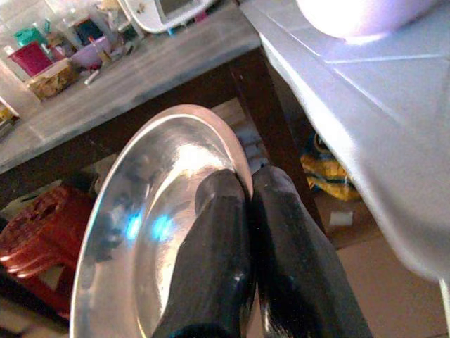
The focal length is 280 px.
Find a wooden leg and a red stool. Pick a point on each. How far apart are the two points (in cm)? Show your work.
Wooden leg: pixel (256, 95), depth ≈ 49.3 cm
Red stool: pixel (41, 239), depth ≈ 83.5 cm
Offset across the image ≈ 69.1 cm
Depth offset = 83.5 - 49.3 = 34.2 cm
Distance = sqrt(offset across the image^2 + depth offset^2) = sqrt(69.1^2 + 34.2^2) = 77.1 cm
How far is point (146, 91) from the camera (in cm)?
48.4
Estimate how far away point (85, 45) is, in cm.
96.9
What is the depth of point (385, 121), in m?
0.17
